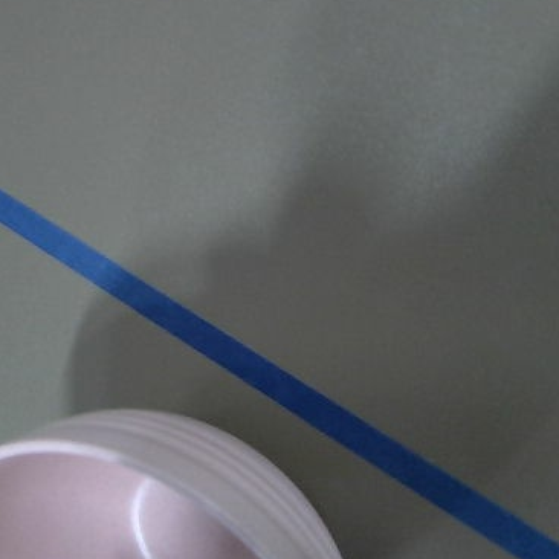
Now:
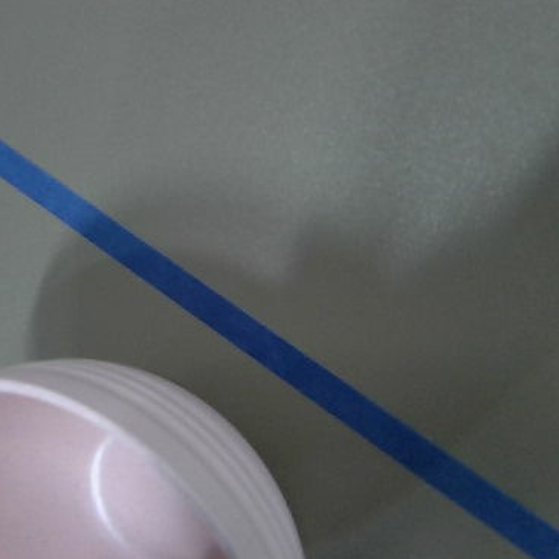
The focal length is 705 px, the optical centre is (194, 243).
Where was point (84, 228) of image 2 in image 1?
[106, 283]
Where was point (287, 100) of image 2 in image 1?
[282, 157]
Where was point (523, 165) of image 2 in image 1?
[499, 209]
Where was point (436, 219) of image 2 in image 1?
[424, 260]
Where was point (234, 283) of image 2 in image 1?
[243, 325]
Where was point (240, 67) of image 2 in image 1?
[238, 129]
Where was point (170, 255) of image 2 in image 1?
[182, 301]
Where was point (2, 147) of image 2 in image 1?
[20, 207]
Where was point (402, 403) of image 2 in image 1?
[405, 430]
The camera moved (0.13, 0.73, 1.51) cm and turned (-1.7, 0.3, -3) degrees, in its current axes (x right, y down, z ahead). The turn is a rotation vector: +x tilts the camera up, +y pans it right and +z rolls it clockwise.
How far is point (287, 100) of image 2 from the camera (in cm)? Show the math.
Same point in image 1: (282, 157)
Lens distortion: small
Corrected for the turn = (282, 157) rotated by (1.7, -0.3, 3) degrees = (284, 140)
Disparity in y = 140 - 100 = 40 px
Pixels from centre = 140 - 243 = -103 px
Depth = (focal length * move down - pixels from centre * move ahead) / disparity = (705 * 0.73 - (-103) * 1.51) / 40 = (514.65 - (-155.53)) / 40 = 670.18 / 40 = 16.8 cm
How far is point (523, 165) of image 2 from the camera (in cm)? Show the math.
Same point in image 1: (499, 209)
Lens distortion: small
Corrected for the turn = (499, 209) rotated by (1.7, -0.3, 3) degrees = (497, 204)
Disparity in y = 204 - 165 = 39 px
Pixels from centre = 204 - 243 = -39 px
Depth = (focal length * move down - pixels from centre * move ahead) / disparity = (705 * 0.73 - (-39) * 1.51) / 39 = (514.65 - (-58.89)) / 39 = 573.54 / 39 = 14.7 cm
